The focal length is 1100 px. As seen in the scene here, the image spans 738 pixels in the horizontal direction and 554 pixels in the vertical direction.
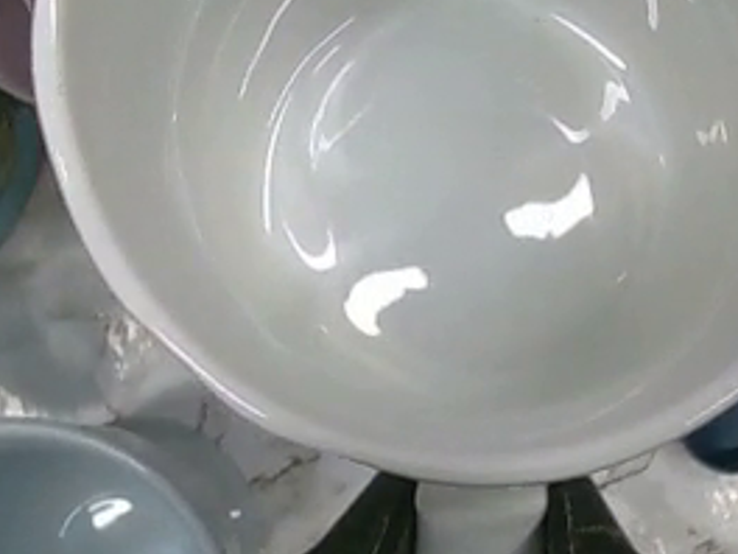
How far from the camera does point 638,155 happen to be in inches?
5.60

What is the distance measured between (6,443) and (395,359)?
0.121 meters

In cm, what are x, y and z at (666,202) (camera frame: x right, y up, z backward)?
(3.9, 1.0, -13.9)

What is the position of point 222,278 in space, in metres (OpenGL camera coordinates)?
(-0.016, 0.000, -0.131)

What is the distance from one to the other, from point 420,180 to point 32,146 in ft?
0.632

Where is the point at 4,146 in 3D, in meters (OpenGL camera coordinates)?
(-0.089, 0.032, -0.291)

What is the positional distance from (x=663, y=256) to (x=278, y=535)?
0.207m

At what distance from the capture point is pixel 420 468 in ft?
0.346

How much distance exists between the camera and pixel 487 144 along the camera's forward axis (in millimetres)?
145

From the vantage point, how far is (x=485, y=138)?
14.5 centimetres

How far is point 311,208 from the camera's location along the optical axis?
144 millimetres

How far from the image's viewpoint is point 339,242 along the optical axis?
0.472 ft

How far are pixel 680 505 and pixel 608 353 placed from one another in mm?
199

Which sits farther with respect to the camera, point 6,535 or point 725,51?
point 6,535

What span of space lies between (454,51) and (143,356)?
0.198m

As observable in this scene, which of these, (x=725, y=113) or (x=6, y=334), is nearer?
(x=725, y=113)

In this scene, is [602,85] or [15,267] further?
[15,267]

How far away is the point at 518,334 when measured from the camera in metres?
0.140

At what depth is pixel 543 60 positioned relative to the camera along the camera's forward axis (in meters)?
0.145

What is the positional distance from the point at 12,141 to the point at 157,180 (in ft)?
0.603

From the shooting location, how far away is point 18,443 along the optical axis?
0.760 feet
